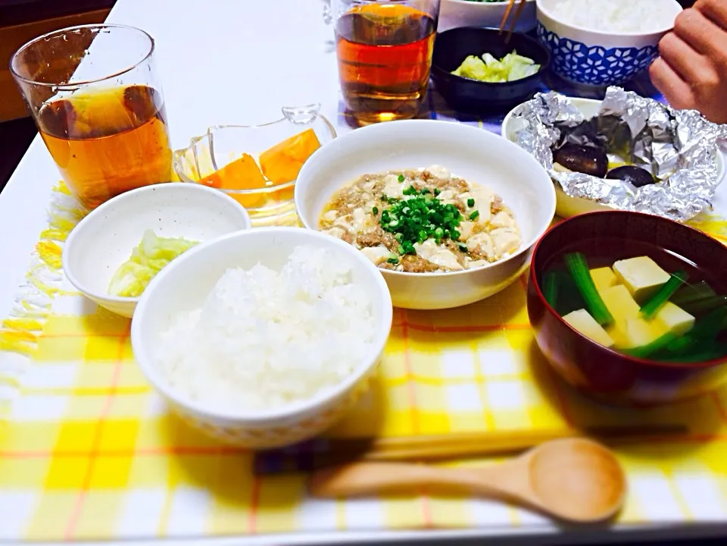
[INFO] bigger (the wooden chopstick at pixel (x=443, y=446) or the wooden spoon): the wooden chopstick
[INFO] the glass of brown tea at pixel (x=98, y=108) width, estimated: 0.08 m
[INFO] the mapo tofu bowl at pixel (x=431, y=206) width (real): 0.16 m
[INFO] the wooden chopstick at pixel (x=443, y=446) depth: 0.36 m
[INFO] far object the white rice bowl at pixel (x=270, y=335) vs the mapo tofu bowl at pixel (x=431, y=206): the mapo tofu bowl
